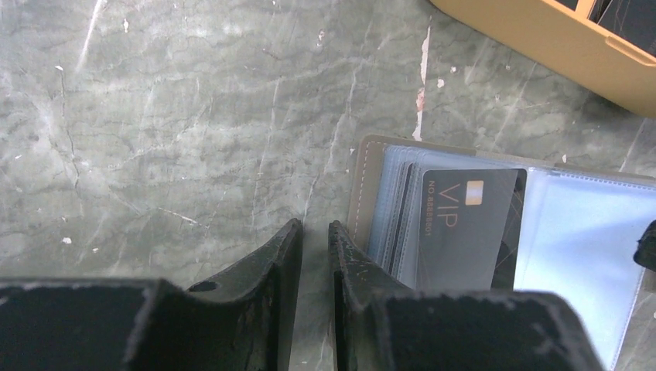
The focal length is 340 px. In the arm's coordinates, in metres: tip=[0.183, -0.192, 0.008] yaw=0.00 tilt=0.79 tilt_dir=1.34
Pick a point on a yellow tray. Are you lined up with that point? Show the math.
Yellow tray: at (548, 31)
Spot straight below the gripper: (311, 224)
Gap right in the picture ≈ 0.086 m
Gap up in the picture ≈ 0.081 m
Picture right, in the arm's axes = (cos(yaw), sin(yaw)) = (cos(0.00), sin(0.00)) = (1.000, 0.000)
Picture up, in the arm's axes = (-sin(yaw), cos(yaw)) = (0.000, 1.000)
Move = gap right × picture right + gap up × picture up = 0.086 × (1.000, 0.000) + 0.081 × (0.000, 1.000) = (0.086, 0.081) m
Goal = tip + move = (0.183, -0.192) + (0.086, 0.081) = (0.269, -0.111) m
Distance to move = √(0.086² + 0.081²) = 0.118 m
Lined up (within 0.02 m)? 0.118 ≥ 0.02, so no
